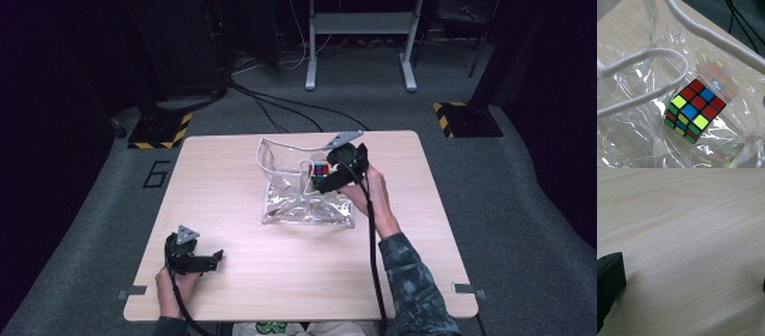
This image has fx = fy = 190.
Tell me the distance from the viewpoint to the puzzle cube located at [695, 111]. In centimetres, please.
23.9cm
Is the spot at pixel [699, 45] nearer to the point the photo was taken from than the spot at pixel [640, 120]? (Y/N)
N
Does the spot at pixel [673, 134] or the spot at pixel [629, 23] sit farther from the camera?
the spot at pixel [629, 23]
From the camera, how far is the spot at pixel [751, 129] in centimetres?
30.6cm
depth from camera for the spot at pixel [694, 139]
In centimetres, please.
26.0cm
